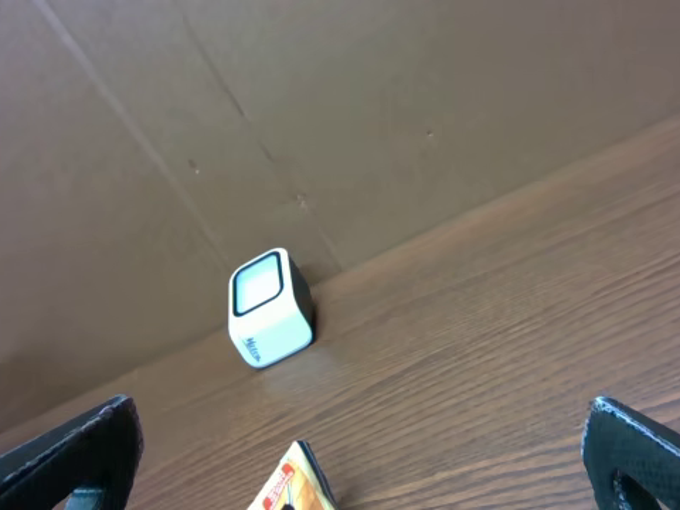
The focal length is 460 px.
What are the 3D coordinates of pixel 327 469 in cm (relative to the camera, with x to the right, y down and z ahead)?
(-0.9, 16.7, 35.8)

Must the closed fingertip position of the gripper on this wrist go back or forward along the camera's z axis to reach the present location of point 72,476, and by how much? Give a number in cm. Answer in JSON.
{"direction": "back", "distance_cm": 1.9}

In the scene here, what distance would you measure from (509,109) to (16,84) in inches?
24.74

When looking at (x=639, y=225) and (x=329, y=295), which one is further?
(x=329, y=295)

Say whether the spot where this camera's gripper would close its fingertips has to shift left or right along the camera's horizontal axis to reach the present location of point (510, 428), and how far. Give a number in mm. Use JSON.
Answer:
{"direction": "right", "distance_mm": 109}

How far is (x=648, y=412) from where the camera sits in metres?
0.258

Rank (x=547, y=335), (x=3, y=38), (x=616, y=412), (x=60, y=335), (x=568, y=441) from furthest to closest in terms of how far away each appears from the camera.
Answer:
(x=60, y=335), (x=3, y=38), (x=547, y=335), (x=568, y=441), (x=616, y=412)

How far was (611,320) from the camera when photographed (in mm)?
328

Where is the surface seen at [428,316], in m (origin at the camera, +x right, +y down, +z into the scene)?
(0.089, 0.062, 0.458)

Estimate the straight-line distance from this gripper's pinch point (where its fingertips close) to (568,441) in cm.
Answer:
23.4

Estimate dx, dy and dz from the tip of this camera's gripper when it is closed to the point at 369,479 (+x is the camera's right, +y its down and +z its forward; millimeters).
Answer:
(17, 127, 234)

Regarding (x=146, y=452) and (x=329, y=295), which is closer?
(x=146, y=452)

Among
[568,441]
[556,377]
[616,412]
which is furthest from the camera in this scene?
[556,377]

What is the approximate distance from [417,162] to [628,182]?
0.244 metres

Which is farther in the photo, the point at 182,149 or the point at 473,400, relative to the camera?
the point at 182,149

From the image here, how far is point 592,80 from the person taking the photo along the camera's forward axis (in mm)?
530

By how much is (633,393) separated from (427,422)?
0.463 ft

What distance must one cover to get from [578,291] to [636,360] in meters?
0.090

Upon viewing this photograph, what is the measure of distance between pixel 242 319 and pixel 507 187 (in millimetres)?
376

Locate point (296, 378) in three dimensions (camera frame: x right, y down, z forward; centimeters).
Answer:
(-4.5, 13.2, 49.2)

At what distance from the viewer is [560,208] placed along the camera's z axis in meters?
0.494

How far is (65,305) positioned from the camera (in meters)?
0.754

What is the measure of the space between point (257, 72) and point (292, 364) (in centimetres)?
35.4

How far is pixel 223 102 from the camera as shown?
589mm

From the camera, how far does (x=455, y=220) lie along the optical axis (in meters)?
0.616

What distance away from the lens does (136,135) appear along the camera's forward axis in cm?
61.8

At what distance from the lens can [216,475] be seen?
1.408ft
